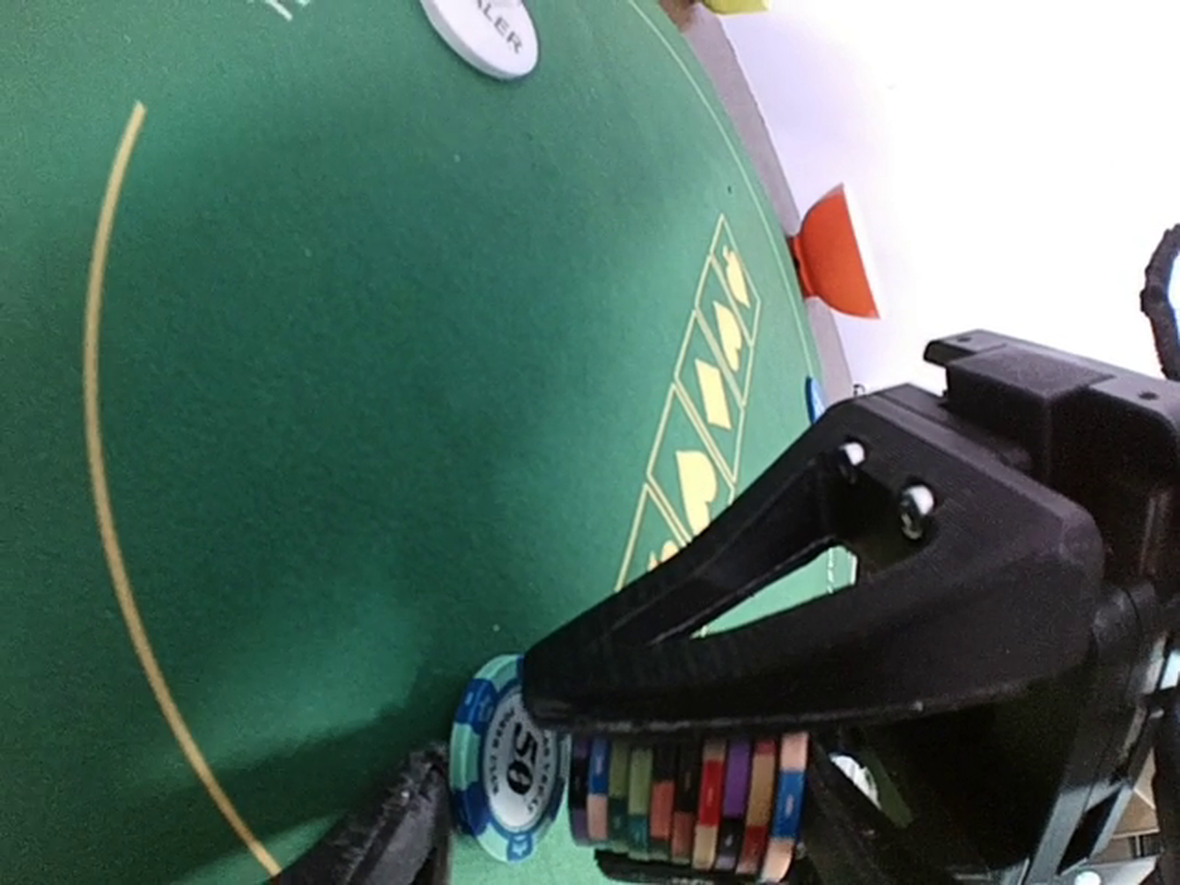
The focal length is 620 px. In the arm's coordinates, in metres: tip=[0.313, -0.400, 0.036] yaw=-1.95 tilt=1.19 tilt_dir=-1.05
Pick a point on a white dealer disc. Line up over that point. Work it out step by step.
White dealer disc: at (489, 35)
Where the gripper would land: (613, 777)
Gap right in the picture ≈ -0.035 m
Gap up in the picture ≈ 0.170 m
Picture right, in the arm's axes = (cos(yaw), sin(yaw)) = (cos(-1.95), sin(-1.95)) = (-0.370, -0.929)
Picture up, in the arm's axes = (-sin(yaw), cos(yaw)) = (0.929, -0.370)
Move = gap right × picture right + gap up × picture up = -0.035 × (-0.370, -0.929) + 0.170 × (0.929, -0.370) = (0.171, -0.030) m
Goal = tip + move = (0.313, -0.400) + (0.171, -0.030) = (0.484, -0.430) m
Length of the move = √(0.171² + (-0.030)²) = 0.174 m
Lined up to begin with (within 0.02 m)? 0.174 ≥ 0.02, so no
